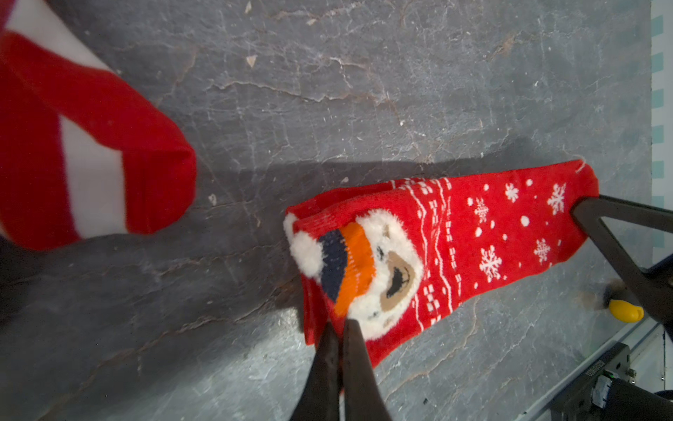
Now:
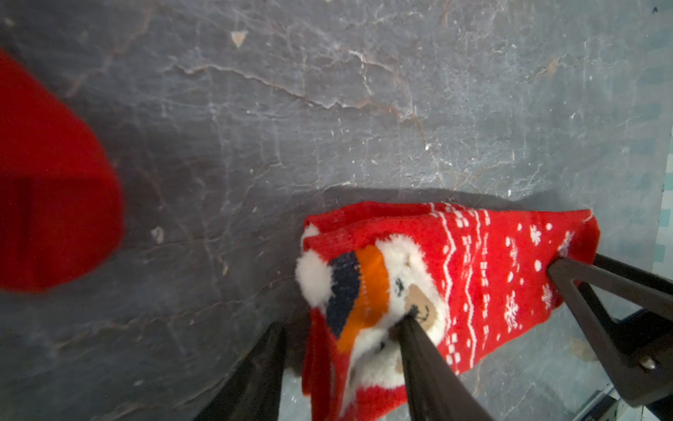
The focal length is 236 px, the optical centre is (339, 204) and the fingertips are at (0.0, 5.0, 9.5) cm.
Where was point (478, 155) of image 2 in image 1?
[448, 126]
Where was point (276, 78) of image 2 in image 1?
[280, 84]
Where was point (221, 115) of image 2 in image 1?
[245, 114]
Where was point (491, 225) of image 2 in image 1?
[453, 189]
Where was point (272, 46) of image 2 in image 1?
[274, 62]
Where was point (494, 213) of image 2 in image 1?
[453, 178]
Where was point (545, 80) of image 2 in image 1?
[503, 56]
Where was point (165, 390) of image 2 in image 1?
[227, 308]
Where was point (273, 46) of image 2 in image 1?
[275, 62]
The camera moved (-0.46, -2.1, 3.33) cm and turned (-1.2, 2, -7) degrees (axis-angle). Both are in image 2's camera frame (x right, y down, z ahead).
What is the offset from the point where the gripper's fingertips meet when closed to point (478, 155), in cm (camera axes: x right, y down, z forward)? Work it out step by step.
Match in image 1: (448, 126)
Lens distortion: small
Corrected for the turn = (448, 126) rotated by (1.2, -2, 7) degrees = (448, 135)
Shift in x = 448 - 478 = -30 px
Pixels from centre = 448 - 339 = 109 px
Depth = (focal length · move right - pixels from centre · move ahead) / shift = (236 · (-0.46) - 109 · 3.33) / (-30) = (-108.56 - 362.97) / (-30) = -471.53 / (-30) = 15.7 cm
Right of the camera ≈ 9.3 cm
Down from the camera ≈ -3.0 cm
From the fingertips = (right, down, depth) - fingertips = (9.3, -3.0, 15.7) - (0.0, 5.0, 9.5) = (9.3, -8.0, 6.2) cm
Between the fingers? no
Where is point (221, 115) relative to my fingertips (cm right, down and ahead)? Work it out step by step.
Match in image 1: (245, 114)
Lens distortion: small
Corrected for the turn = (245, 114) rotated by (1.2, -2, 7) degrees = (247, 95)
Shift in x = 247 - 221 = 26 px
Pixels from centre = 247 - 339 = -92 px
Depth = (focal length · move right - pixels from centre · move ahead) / shift = (236 · (-0.46) - (-92) · 3.33) / 26 = (-108.56 - (-306.36)) / 26 = 197.8 / 26 = 7.6 cm
Right of the camera ≈ -3.8 cm
Down from the camera ≈ -2.7 cm
From the fingertips = (right, down, depth) - fingertips = (-3.8, -2.7, 7.6) - (0.0, 5.0, 9.5) = (-3.8, -7.7, -1.9) cm
Between the fingers? no
